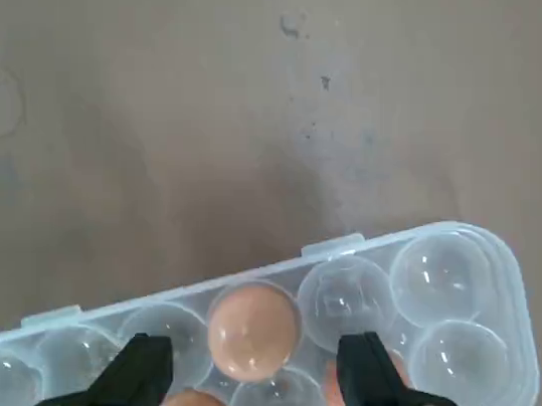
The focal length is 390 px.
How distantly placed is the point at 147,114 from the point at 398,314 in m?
0.173

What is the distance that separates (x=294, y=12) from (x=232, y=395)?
0.207 m

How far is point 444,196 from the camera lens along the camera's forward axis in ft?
0.699

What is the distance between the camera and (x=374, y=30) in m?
0.210

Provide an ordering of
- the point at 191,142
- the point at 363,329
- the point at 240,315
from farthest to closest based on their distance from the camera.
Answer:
the point at 191,142 → the point at 363,329 → the point at 240,315

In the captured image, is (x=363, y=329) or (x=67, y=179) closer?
(x=363, y=329)

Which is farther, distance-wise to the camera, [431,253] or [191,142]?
[191,142]

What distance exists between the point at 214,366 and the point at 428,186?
0.151m

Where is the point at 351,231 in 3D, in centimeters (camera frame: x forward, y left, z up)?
(21.7, -4.5, -1.6)

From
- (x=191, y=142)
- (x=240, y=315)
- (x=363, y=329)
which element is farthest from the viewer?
(x=191, y=142)

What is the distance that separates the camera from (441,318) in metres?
0.196

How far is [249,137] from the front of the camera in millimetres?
217

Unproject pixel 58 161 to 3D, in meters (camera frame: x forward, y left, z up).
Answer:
(0.223, 0.120, 0.023)

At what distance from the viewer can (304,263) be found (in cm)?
18.8

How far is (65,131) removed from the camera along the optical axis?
0.222 m

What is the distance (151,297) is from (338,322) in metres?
0.096

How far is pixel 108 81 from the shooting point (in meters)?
0.219

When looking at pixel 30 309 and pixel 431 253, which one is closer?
pixel 431 253

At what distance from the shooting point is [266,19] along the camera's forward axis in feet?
0.699

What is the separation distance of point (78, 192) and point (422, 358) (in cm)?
21.0

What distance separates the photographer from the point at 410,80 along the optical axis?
0.691 ft

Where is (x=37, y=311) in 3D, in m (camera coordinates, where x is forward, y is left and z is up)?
(0.229, 0.137, -0.064)

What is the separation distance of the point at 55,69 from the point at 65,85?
10mm
